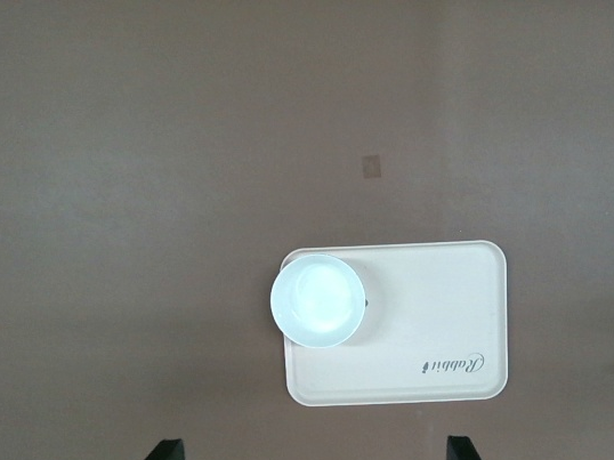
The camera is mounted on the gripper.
Edge to edge, the white bowl spans 12.1 cm.
The estimated distance from the white bowl at x=318, y=300 to the beige tray at x=434, y=331 is 16.4 cm.
By my estimate, the beige tray is 60.9 cm from the camera.
